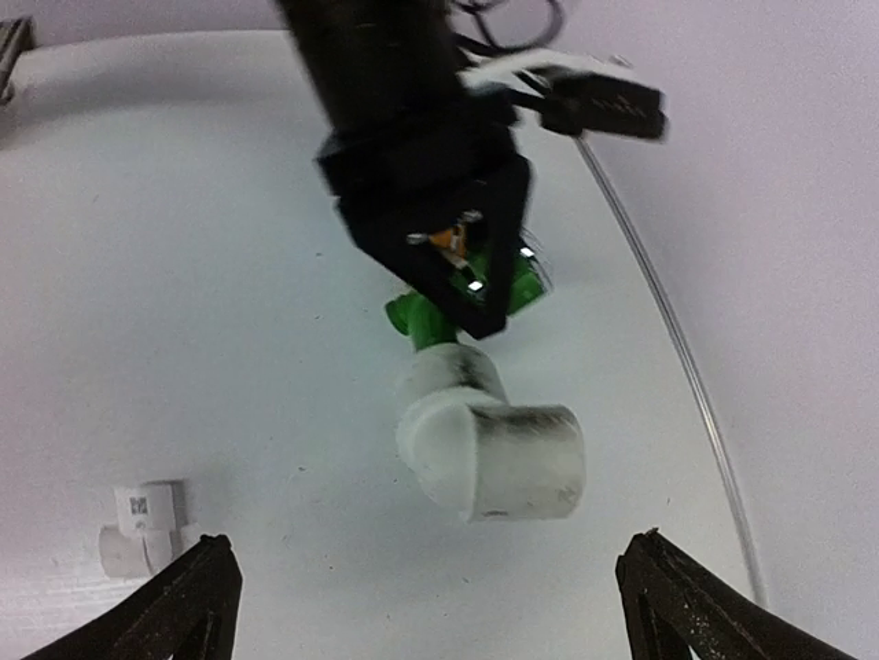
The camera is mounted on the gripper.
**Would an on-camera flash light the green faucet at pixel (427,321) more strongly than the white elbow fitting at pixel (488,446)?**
No

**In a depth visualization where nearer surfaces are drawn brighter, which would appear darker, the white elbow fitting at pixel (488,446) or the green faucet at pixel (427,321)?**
The green faucet

